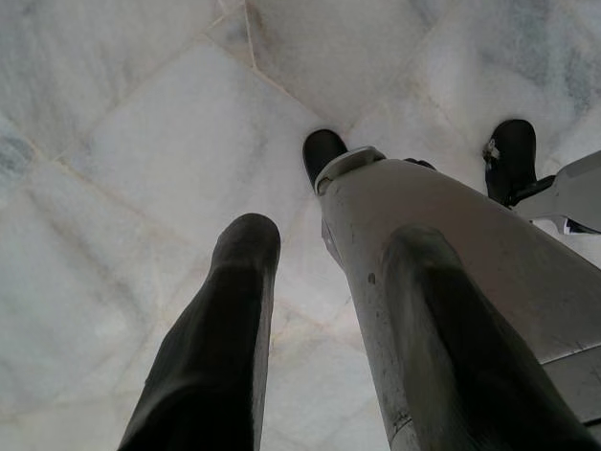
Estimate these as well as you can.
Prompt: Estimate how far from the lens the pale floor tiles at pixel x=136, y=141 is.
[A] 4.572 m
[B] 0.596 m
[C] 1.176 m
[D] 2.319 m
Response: B

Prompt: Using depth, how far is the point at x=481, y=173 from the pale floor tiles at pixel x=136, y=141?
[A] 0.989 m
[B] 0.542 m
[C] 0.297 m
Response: B

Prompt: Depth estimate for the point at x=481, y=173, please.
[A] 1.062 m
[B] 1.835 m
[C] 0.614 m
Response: C

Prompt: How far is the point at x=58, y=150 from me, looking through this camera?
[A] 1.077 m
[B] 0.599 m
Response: B

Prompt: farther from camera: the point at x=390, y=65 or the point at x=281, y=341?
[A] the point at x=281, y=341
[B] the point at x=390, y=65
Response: A

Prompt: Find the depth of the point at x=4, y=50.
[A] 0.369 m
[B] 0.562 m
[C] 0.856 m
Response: B

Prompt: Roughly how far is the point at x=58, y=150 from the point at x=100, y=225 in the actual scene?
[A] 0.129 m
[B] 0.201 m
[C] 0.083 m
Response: A

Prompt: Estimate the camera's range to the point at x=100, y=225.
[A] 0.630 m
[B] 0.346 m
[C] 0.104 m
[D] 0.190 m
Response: A

